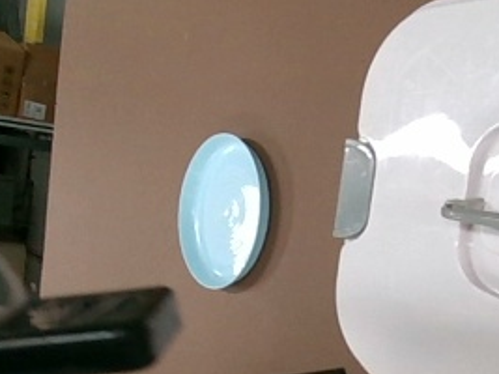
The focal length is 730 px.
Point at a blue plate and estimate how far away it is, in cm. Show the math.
Location: (225, 189)
Opposite edges: (223, 133), (223, 287)
Span in pixels = 287 - 133 = 154 px
Actual span: about 18.4 cm
Depth = focal length * actual span / span in pixels = 730 * 18.4 / 154 = 87.2 cm
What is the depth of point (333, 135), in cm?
73.7
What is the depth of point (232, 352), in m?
0.88
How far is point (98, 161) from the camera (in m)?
1.21
